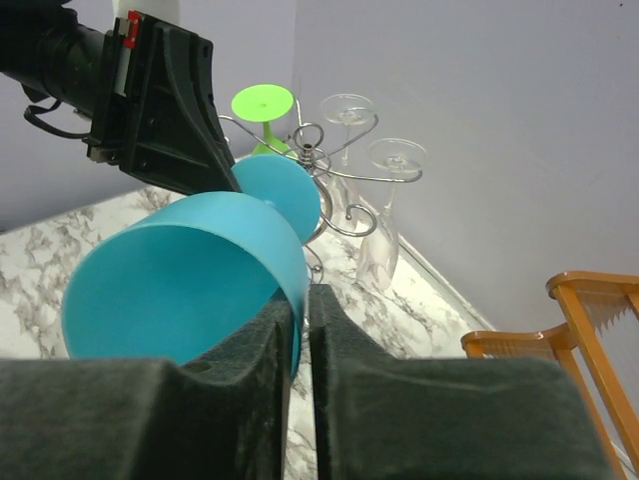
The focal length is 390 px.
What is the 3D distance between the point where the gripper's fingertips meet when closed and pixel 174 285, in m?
0.063

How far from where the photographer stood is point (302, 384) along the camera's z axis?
0.602 m

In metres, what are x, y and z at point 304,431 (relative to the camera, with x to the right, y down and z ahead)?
(-0.025, 0.270, 0.558)

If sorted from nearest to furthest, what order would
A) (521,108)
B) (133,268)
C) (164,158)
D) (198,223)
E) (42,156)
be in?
(198,223) → (133,268) → (164,158) → (521,108) → (42,156)

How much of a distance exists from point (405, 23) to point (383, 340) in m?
0.523

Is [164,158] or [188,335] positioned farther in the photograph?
[164,158]

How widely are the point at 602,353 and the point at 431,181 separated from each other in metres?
0.423

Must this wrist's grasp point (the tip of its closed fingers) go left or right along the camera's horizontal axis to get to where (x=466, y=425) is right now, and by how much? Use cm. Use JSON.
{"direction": "right", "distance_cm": 1.8}

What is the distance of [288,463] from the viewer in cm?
52.8

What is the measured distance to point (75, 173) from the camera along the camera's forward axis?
29.86 inches

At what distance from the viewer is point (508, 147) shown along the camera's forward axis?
1.890 feet

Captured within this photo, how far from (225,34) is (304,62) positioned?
19.9 centimetres

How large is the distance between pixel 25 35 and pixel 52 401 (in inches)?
12.58

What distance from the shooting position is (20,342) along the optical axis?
586mm

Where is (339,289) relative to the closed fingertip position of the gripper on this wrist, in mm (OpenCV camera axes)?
(41, 70, 578)

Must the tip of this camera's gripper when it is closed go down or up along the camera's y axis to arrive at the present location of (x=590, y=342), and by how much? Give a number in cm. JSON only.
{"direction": "down", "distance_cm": 7.7}

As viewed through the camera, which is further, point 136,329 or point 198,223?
point 136,329

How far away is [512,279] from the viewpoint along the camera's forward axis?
0.660 m

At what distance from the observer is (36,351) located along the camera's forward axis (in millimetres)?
580

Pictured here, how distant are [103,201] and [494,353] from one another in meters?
0.771

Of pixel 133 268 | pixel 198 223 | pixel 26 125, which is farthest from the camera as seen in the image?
pixel 26 125

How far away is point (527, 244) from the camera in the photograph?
0.613 m

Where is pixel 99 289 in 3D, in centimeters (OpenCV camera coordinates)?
(-8.2, 1.8, 14.4)

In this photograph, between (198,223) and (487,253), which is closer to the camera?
(198,223)

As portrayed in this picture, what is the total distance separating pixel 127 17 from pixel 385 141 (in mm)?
594

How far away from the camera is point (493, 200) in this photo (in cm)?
63.1

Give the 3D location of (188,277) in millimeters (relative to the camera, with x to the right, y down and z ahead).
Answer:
(-60, 16, 178)
